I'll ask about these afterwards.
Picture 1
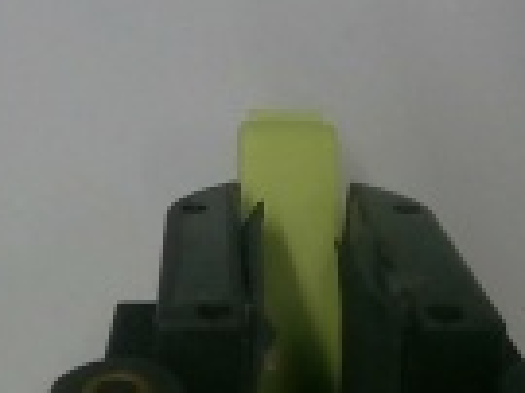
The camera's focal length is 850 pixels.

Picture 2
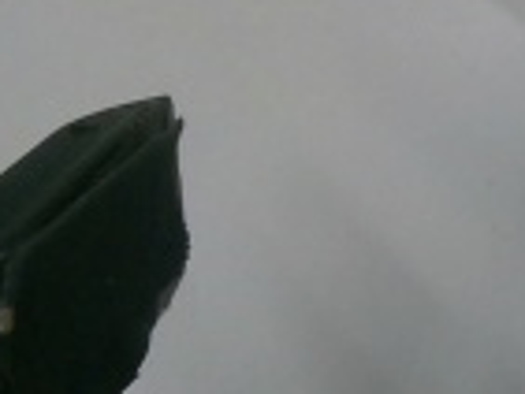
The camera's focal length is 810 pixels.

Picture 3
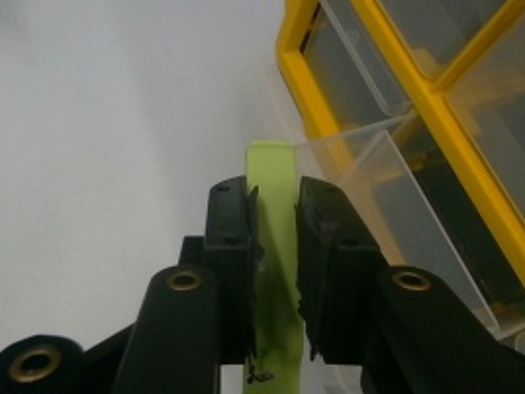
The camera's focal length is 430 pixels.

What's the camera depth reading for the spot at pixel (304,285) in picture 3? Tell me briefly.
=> Depth: 8 cm.
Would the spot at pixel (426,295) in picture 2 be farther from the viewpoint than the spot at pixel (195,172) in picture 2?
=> No
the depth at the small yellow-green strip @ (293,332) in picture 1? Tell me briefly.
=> The small yellow-green strip @ (293,332) in picture 1 sits about 9 cm away.
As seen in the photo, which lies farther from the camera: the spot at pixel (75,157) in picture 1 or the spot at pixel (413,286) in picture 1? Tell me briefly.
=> The more distant is the spot at pixel (75,157) in picture 1.
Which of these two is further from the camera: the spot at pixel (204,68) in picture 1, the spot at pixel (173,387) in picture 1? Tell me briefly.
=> I think the spot at pixel (204,68) in picture 1.
